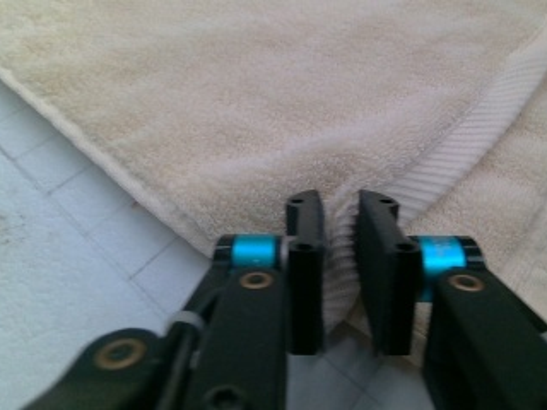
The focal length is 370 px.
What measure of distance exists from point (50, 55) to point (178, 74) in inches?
2.17

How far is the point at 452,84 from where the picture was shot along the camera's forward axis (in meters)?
0.161

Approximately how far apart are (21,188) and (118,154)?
4.3 centimetres

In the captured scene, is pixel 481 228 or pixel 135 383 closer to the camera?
pixel 135 383

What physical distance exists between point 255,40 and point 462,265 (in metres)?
0.141

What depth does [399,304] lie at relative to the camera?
0.243ft

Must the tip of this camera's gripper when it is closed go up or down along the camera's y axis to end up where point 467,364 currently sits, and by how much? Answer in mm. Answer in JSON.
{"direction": "down", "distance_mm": 17}

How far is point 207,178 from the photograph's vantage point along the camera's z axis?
4.48 inches

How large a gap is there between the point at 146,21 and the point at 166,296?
133 millimetres

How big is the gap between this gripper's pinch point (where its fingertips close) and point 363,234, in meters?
0.020

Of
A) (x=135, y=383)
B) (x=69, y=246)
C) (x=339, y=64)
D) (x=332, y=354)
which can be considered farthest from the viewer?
(x=339, y=64)

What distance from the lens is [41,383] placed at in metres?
0.103

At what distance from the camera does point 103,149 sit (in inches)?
5.03

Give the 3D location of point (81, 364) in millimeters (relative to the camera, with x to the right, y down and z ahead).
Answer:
(-28, 24, 57)

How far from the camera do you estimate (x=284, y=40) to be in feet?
0.568

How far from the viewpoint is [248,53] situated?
16.8cm

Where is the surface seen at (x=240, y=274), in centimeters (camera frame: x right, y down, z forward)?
(-0.6, 1.3, 7.2)

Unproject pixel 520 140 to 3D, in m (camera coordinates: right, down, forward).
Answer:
(0.099, -0.026, 0.140)

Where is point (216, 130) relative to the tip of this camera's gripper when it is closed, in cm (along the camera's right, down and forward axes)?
(-3.9, -3.4, 2.2)

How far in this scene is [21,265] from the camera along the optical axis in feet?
0.403

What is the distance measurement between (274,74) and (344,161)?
6.3 cm

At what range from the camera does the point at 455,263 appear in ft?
0.245

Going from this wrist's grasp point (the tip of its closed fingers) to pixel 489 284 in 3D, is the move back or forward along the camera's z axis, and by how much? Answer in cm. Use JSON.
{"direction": "back", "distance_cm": 4.6}

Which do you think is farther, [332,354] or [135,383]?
[332,354]

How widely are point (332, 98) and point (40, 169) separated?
11.5 cm

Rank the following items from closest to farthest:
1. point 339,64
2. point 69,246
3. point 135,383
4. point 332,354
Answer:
point 135,383 < point 332,354 < point 69,246 < point 339,64

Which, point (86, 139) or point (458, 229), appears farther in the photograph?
point (86, 139)
